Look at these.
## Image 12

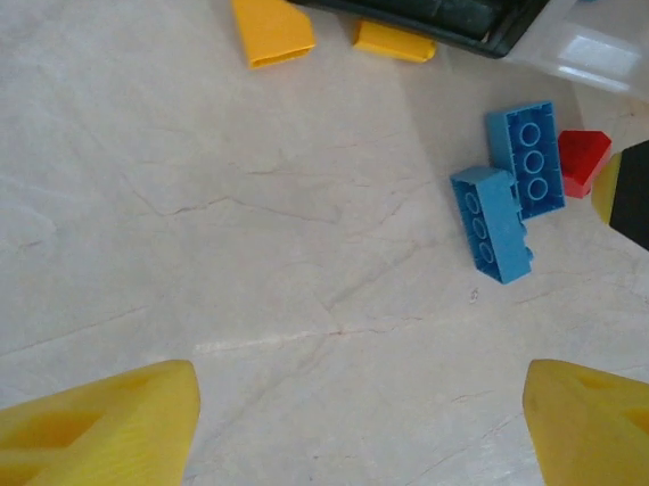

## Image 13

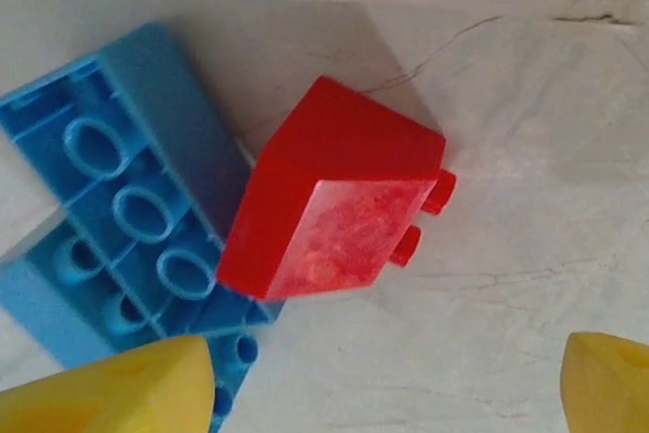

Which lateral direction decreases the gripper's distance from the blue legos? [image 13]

left

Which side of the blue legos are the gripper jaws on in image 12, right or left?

left

